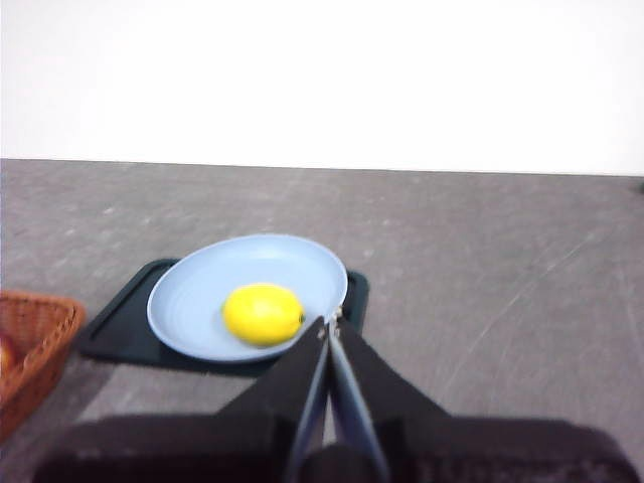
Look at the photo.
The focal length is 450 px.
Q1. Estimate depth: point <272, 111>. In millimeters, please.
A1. 776

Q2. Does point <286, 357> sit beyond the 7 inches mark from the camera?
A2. no

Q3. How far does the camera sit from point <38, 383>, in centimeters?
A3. 35.7

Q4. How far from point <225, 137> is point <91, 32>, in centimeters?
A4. 27.2

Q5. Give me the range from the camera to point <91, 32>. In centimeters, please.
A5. 75.8

